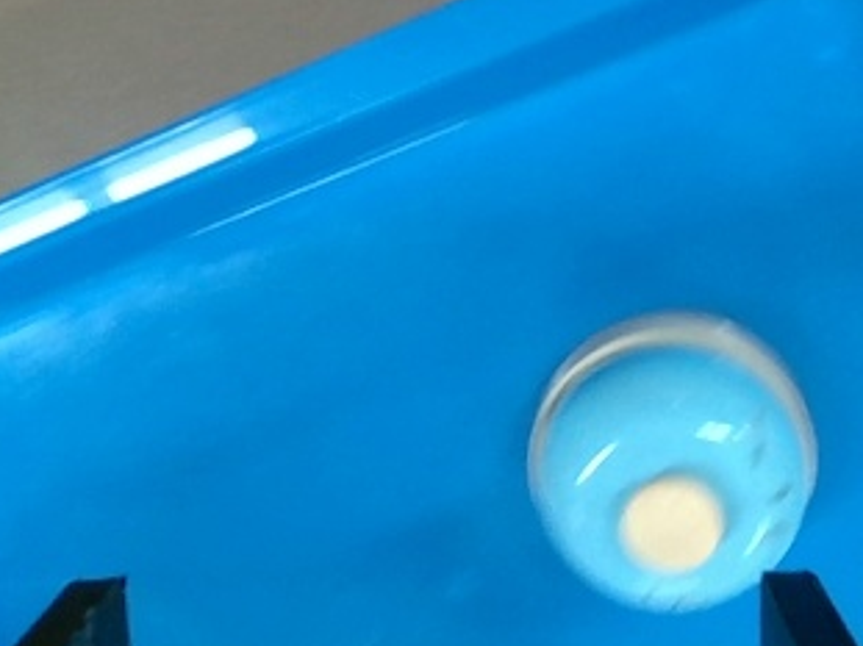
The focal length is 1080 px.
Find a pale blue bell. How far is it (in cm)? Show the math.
Pixel: (675, 456)
Edge pixels: (608, 333), (738, 593)
Span in the image = √((738 − 608)² + (593 − 333)²) = 291 px
True span ≈ 6.2 cm
Distance = focal length × true span / span in the image = 1080 × 6.2 / 291 = 23.0 cm
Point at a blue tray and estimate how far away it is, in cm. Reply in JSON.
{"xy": [178, 364], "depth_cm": 27.3}
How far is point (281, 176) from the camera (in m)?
0.250
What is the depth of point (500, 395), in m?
0.263
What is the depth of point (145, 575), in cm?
28.5
